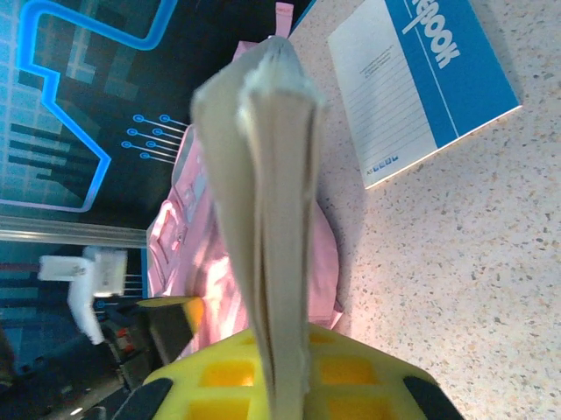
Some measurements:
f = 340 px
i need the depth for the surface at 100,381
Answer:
26.8 cm
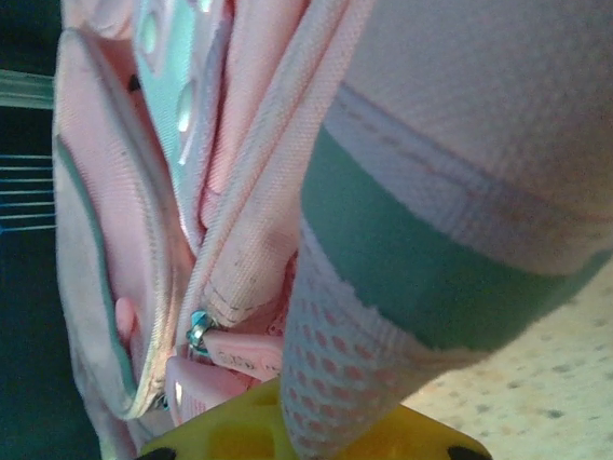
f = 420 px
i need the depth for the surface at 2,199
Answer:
61.8 cm
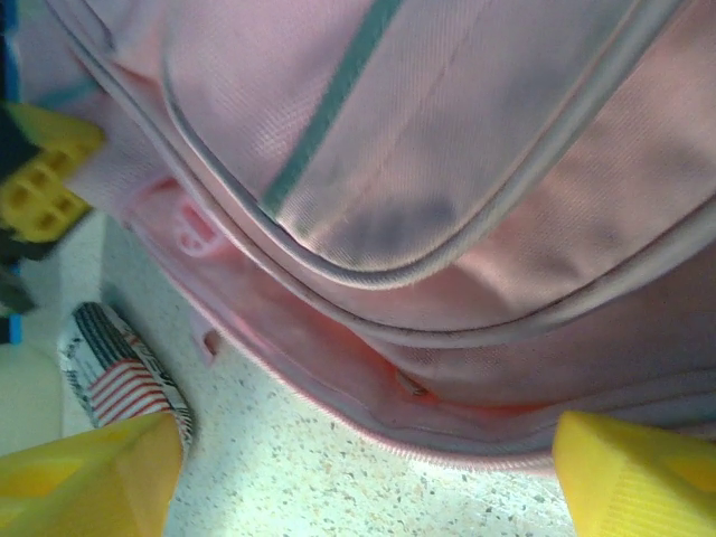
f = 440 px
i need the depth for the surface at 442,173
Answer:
10.5 cm
